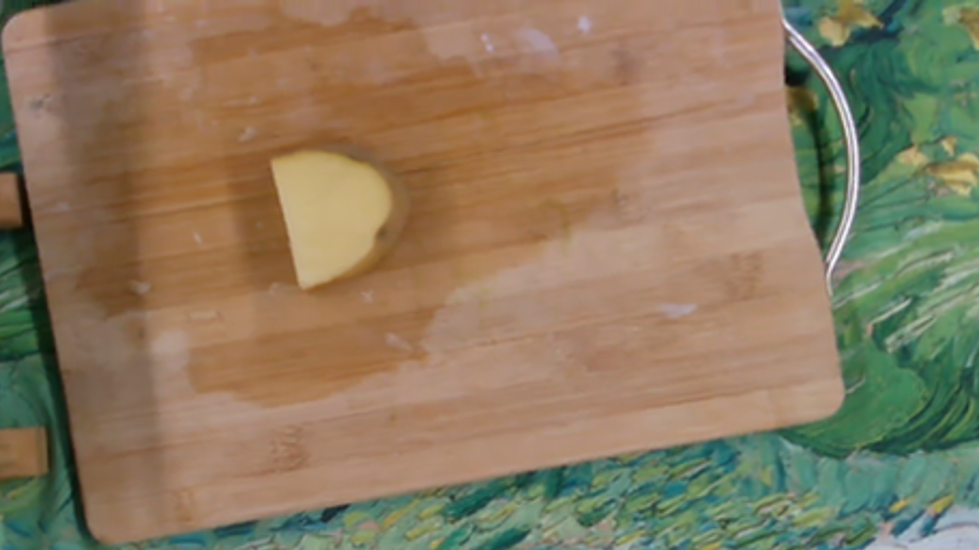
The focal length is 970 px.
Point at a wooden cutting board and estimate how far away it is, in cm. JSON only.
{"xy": [585, 321], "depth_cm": 42.5}
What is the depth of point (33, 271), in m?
0.44
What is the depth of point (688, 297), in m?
0.42
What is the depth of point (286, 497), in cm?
42.7
